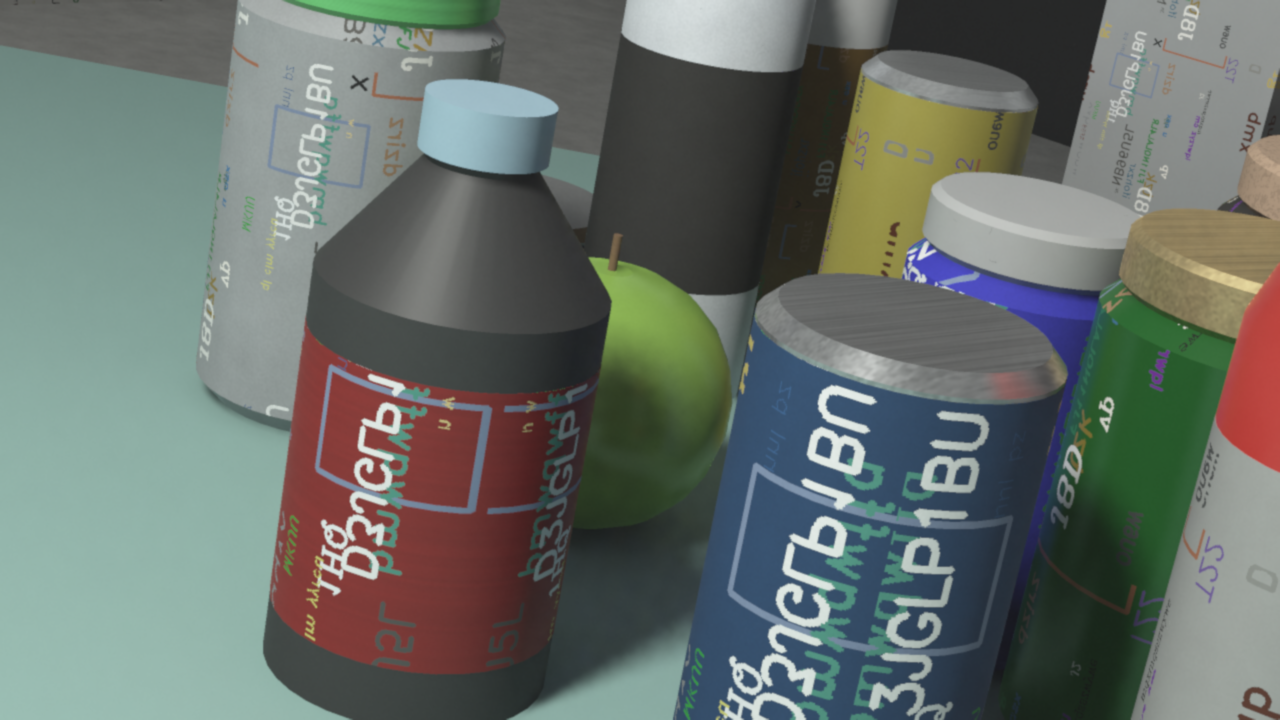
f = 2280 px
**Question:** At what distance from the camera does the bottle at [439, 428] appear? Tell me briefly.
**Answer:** Roughly 19.6 in from the viewpoint.

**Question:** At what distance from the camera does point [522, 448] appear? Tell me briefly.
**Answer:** Roughly 19.9 in from the viewpoint.

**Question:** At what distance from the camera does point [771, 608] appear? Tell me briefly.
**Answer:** Roughly 18.4 in from the viewpoint.

